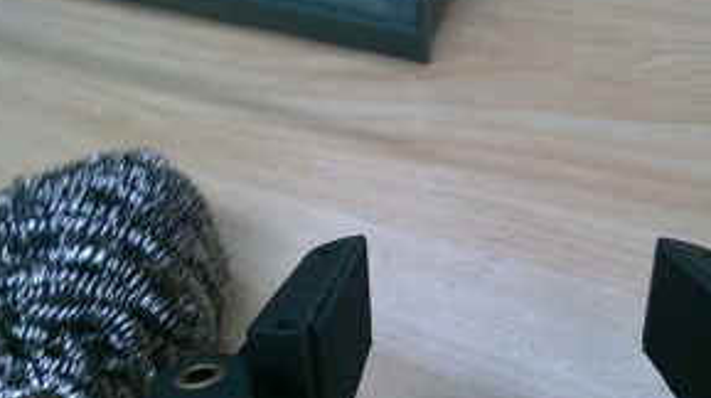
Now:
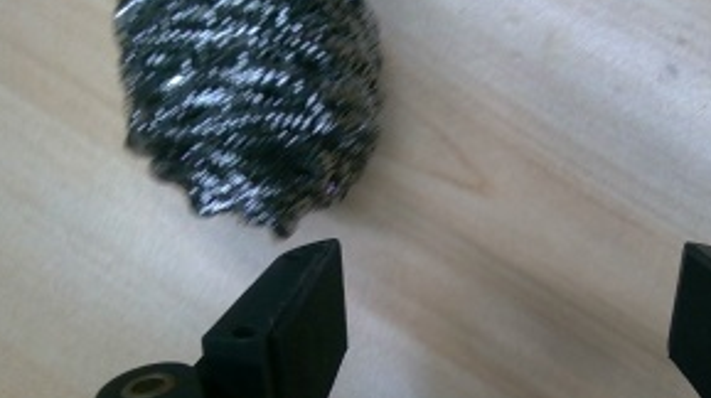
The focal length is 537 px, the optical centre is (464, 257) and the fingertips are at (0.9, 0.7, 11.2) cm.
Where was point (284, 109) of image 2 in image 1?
[100, 283]
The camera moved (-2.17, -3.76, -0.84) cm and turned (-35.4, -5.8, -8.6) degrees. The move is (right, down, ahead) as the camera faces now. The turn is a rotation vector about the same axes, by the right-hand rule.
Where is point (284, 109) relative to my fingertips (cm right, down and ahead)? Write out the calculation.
In image 1: (100, 283)
Lens distortion: small
Without the rotation = (100, 283) rotated by (35.4, 5.8, 8.6) degrees = (136, -140)
Shift in y = -140 - 109 = -249 px
Pixels from centre = -140 - 257 = -397 px
Depth = (focal length · move down - pixels from centre · move ahead) / shift = (537 · (-3.76) - (-397) · (-0.84)) / (-249) = (-2019.12 - 333.48) / (-249) = -2352.6 / (-249) = 9.4 cm
Right of the camera = (x - centre x) · depth / focal length = (284 - 464) · 9.4 / 537 = -3.2 cm
Down from the camera = (y - centre y) · depth / focal length = (109 - 257) · 9.4 / 537 = -2.6 cm
From the fingertips = (right, down, depth) - fingertips = (-3.2, -2.6, 9.4) - (0.9, 0.7, 11.2) = (-4.1, -3.3, -1.8) cm
Between the fingers? no
